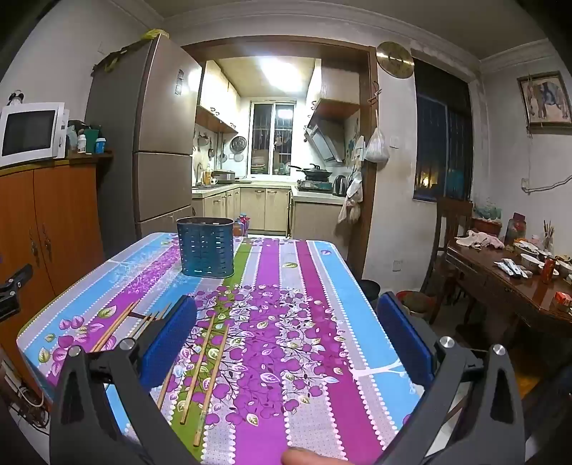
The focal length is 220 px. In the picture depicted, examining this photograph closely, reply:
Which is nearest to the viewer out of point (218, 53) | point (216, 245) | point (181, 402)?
point (181, 402)

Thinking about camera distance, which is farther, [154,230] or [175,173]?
[175,173]

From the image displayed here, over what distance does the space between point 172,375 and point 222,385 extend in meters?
0.077

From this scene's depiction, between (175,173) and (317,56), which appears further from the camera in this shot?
(317,56)

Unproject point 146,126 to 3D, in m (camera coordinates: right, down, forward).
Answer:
(-0.704, -0.544, 0.823)

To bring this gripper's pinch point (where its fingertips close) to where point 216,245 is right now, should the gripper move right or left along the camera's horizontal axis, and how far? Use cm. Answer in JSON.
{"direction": "left", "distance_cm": 17.5}

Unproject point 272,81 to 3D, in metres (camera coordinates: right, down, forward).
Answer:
(-0.210, -2.207, 2.561)

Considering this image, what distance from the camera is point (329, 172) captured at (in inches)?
93.63

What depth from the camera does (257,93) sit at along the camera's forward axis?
3095 mm

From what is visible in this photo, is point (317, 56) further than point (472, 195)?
No

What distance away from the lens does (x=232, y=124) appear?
294.9 centimetres

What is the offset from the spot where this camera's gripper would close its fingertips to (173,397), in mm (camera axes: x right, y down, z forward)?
(-154, 179, 74)

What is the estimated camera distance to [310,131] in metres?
2.725

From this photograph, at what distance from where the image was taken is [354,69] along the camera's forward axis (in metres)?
1.488

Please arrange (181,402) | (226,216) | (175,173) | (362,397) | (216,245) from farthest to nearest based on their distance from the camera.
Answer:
(226,216)
(175,173)
(216,245)
(362,397)
(181,402)

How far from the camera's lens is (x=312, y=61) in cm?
189.6

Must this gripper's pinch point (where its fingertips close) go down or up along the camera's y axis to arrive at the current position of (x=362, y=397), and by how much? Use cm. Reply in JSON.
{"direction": "down", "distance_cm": 18.6}

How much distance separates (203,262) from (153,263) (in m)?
0.200

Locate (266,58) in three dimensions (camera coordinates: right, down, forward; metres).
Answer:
(-0.236, -2.013, 1.882)

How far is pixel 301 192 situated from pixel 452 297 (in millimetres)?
1843

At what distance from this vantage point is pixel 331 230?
1.906 meters

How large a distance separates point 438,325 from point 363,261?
0.851 meters

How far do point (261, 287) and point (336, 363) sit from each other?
27.2 centimetres

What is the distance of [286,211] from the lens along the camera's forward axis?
3336 mm

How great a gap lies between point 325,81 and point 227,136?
7.663 feet

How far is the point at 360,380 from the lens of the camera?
0.259 meters

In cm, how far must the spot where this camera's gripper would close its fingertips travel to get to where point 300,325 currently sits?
29.0
